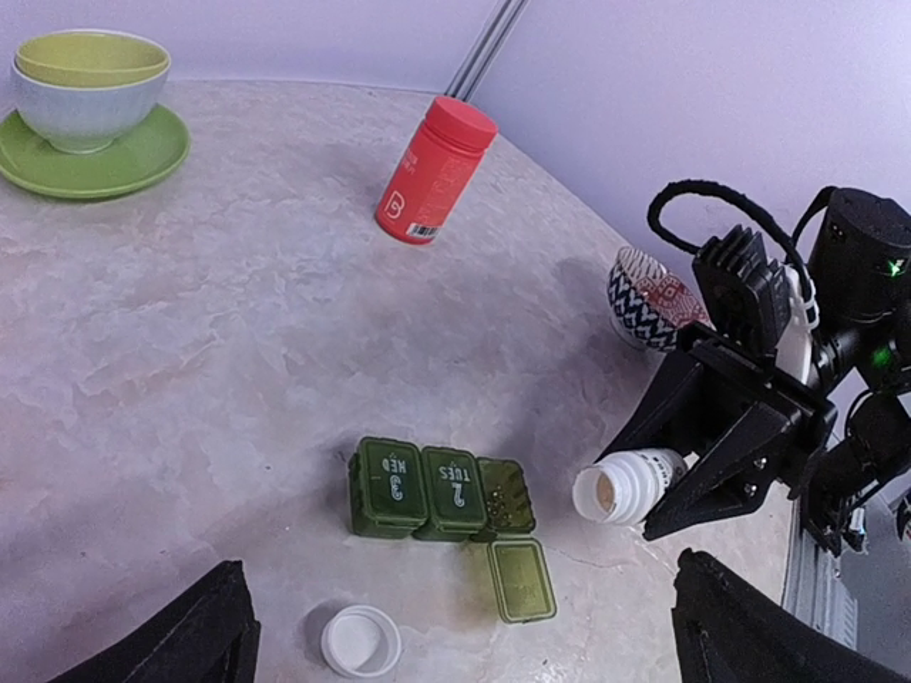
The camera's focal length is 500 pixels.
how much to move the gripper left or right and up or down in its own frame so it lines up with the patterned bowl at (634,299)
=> It's 5.8in right and 2.2in down in the gripper's frame.
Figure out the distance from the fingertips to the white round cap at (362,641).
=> 4.3in from the fingertips.
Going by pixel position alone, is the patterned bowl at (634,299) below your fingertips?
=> No.
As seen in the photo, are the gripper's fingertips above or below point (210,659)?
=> In the photo, the gripper's fingertips are above point (210,659).
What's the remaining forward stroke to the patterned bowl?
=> 12.3in forward.
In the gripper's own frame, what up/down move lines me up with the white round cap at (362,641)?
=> Move the gripper 3.7in down.
